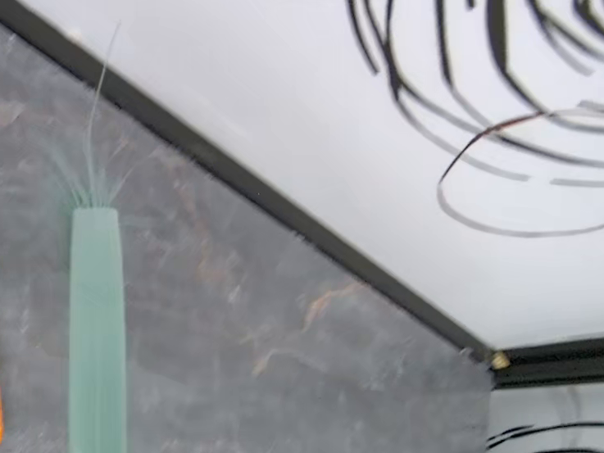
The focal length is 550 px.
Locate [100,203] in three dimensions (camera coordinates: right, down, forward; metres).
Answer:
(-0.123, -0.016, 0.337)

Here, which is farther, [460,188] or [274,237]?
[460,188]

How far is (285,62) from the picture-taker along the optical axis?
39.8 cm

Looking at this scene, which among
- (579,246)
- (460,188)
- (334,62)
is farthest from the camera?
(579,246)

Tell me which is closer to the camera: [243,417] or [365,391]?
[243,417]

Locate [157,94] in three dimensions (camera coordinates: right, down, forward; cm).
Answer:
(-10.2, -9.0, 40.6)

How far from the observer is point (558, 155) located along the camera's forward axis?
445 millimetres

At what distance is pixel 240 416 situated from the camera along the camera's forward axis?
371 millimetres

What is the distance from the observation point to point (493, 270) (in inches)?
21.60

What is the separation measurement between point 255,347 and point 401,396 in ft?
0.521

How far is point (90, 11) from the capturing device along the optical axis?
365 millimetres

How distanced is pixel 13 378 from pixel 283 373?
203 millimetres

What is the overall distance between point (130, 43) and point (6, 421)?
9.86 inches

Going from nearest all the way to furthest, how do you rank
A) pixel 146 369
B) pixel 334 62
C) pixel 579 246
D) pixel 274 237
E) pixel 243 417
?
1. pixel 146 369
2. pixel 243 417
3. pixel 334 62
4. pixel 274 237
5. pixel 579 246

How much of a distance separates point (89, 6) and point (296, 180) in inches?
7.89

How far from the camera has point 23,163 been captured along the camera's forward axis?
0.305 metres

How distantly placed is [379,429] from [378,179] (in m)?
0.181

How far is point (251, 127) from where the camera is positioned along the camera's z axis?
0.440 m

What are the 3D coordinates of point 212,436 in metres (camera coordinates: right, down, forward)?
(-0.053, 0.126, 0.350)

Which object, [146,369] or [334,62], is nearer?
[146,369]

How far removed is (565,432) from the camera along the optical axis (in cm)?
60.9

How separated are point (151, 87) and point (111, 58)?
34 mm

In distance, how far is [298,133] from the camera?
1.449 feet
